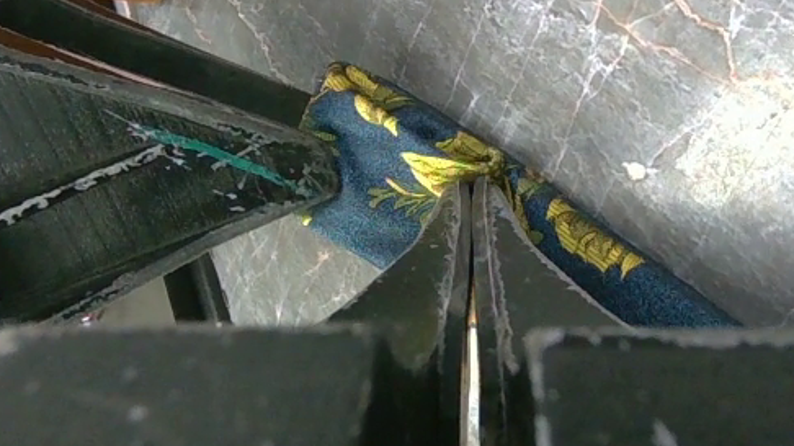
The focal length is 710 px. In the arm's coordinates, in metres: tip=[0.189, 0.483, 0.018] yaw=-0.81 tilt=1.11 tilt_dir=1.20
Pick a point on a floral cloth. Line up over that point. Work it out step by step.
Floral cloth: at (405, 151)
Where the gripper would land: (509, 197)
Gap right in the picture ~ -0.012 m
Gap up in the picture ~ 0.010 m
Picture right, in the arm's axes = (cos(yaw), sin(yaw)) = (cos(-0.81), sin(-0.81)) = (0.689, -0.724)
Picture up, in the arm's axes = (-sin(yaw), cos(yaw)) = (0.724, 0.689)
Move = gap right * picture right + gap up * picture up = -0.012 * (0.689, -0.724) + 0.010 * (0.724, 0.689) = (-0.001, 0.016) m
Target = tip + move = (0.189, 0.483) + (-0.001, 0.016) = (0.188, 0.499) m
Length of the move = sqrt((-0.001)**2 + 0.016**2) = 0.016 m
Lined up before the move (within 0.02 m)? 0.016 < 0.02, so yes
